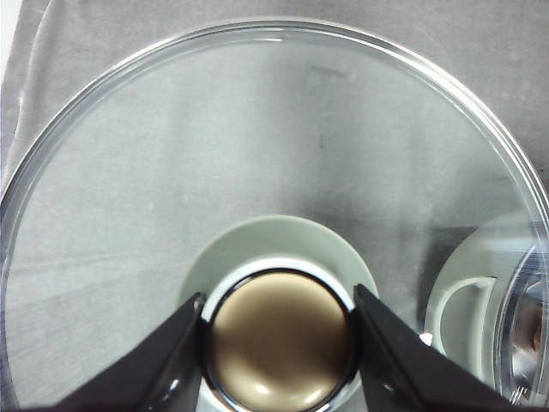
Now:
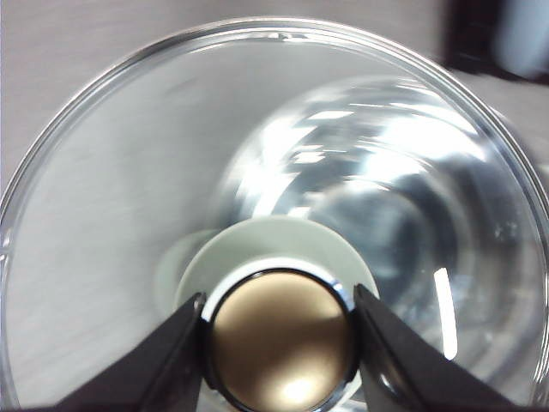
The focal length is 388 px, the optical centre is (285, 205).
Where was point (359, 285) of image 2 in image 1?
on the gripper
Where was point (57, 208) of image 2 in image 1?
[286, 183]
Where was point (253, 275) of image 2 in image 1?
moved
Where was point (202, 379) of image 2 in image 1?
on the gripper
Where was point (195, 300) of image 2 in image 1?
on the gripper
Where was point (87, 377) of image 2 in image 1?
hidden
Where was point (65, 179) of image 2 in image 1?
[301, 161]
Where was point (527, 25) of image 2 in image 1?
out of view
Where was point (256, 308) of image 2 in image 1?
moved
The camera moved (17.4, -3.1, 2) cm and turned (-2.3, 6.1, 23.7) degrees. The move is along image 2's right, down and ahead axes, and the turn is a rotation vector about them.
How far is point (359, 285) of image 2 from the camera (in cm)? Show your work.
Same point in image 1: it moves with the camera, so can't triangulate
Estimated depth ≈ 10.6 cm
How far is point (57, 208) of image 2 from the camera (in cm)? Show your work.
Same point in image 1: (286, 183)
Lens distortion: small
Without the rotation = (286, 183) rotated by (2.3, -6.1, -23.7) degrees = (233, 178)
Disparity in x = 233 − 57 = 176 px
Pixels from centre = 233 − 285 = -52 px
Depth = (focal length × move right − pixels from centre × move ahead) ÷ disparity = (388 × 17.4 − (-52) × 2) ÷ 176 = (6751.2 − (-104)) ÷ 176 = 6855.2 ÷ 176 = 38.9 cm
